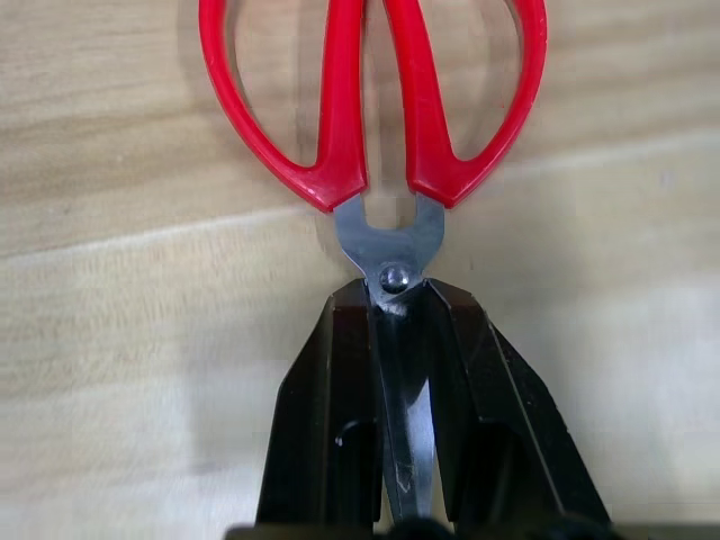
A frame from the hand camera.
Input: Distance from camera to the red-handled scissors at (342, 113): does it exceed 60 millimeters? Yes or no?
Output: Yes.
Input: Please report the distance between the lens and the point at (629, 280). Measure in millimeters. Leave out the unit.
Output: 109
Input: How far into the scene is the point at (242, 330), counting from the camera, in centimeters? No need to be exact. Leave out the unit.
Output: 10
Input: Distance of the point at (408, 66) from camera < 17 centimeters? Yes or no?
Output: Yes.
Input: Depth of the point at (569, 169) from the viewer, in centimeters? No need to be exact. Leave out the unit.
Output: 11
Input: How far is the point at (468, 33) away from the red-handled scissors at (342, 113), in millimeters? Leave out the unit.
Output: 43
